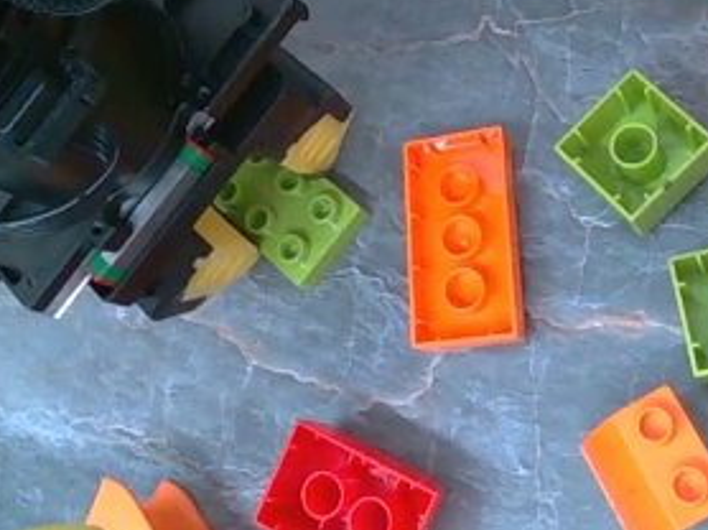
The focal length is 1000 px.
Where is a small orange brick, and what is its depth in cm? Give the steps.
Location: (660, 477)
Edges: (623, 410), (689, 528)
Size in pixels = √((689 - 623)² + (528 - 410)²) = 135 px
Actual size ≈ 3.1 cm
Depth = focal length × actual size / size in pixels = 1000 × 3.1 / 135 = 23.0 cm
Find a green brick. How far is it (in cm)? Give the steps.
Location: (637, 146)
Edges: (597, 106), (685, 195)
Size in pixels = √((685 - 597)² + (195 - 106)²) = 125 px
Actual size ≈ 3.4 cm
Depth = focal length × actual size / size in pixels = 1000 × 3.4 / 125 = 27.2 cm
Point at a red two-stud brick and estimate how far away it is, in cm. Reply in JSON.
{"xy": [345, 498], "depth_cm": 27.3}
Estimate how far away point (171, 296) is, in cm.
26.6
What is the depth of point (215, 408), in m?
0.320
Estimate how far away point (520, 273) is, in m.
0.296
